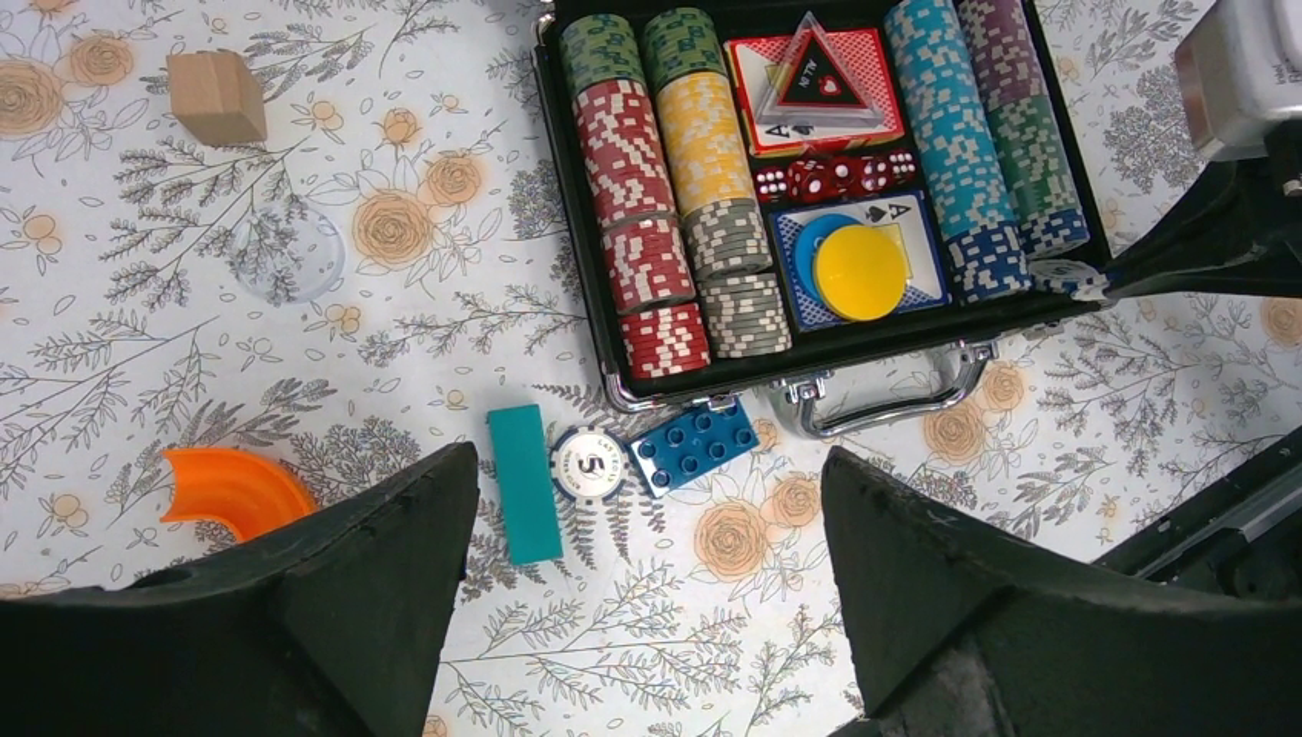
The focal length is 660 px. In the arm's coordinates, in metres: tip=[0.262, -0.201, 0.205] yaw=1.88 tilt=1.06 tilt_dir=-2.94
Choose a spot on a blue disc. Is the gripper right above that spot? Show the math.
Blue disc: at (829, 223)
Spot straight below the gripper: (577, 477)
Offset right in the image: about 0.126 m
Offset up in the image: about 0.131 m
Image right, in the arm's axes = (cos(yaw), sin(yaw)) = (cos(1.88), sin(1.88)) = (-0.304, 0.953)
Image up, in the arm's axes = (-sin(yaw), cos(yaw)) = (-0.953, -0.304)
Move = offset right * image right + offset up * image up = 0.126 * (-0.304, 0.953) + 0.131 * (-0.953, -0.304) = (-0.163, 0.080) m
New position = tip + move = (0.262, -0.201) + (-0.163, 0.080) = (0.099, -0.121) m
Length of the move = sqrt((-0.163)^2 + 0.080^2) = 0.182 m
Lined up (within 0.02 m)? 0.182 >= 0.02, so no
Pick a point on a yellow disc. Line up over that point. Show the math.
Yellow disc: at (860, 269)
Spot straight below the gripper: (577, 477)
Offset right in the image: about 0.138 m
Offset up in the image: about 0.105 m
Image right, in the arm's axes = (cos(yaw), sin(yaw)) = (cos(1.88), sin(1.88)) = (-0.304, 0.953)
Image up, in the arm's axes = (-sin(yaw), cos(yaw)) = (-0.953, -0.304)
Move = offset right * image right + offset up * image up = 0.138 * (-0.304, 0.953) + 0.105 * (-0.953, -0.304) = (-0.142, 0.100) m
New position = tip + move = (0.262, -0.201) + (-0.142, 0.100) = (0.120, -0.101) m
Length of the move = sqrt((-0.142)^2 + 0.100^2) = 0.174 m
Lined up before the move (within 0.02 m)? 0.174 >= 0.02, so no
